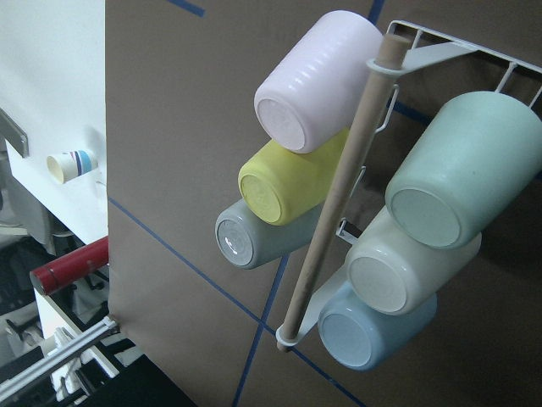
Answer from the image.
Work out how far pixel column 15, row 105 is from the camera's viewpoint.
The depth is 110.5 cm.

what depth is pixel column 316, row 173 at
Estimated at 30.4 cm.

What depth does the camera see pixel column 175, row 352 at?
It's about 85.0 cm away.

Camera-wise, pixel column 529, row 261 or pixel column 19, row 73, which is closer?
Pixel column 529, row 261, by the look of it.

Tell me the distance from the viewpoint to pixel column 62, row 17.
81.5 cm, roughly.

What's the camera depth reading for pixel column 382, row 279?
26.1 cm from the camera.

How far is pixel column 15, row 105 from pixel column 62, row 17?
They're about 42.1 cm apart.

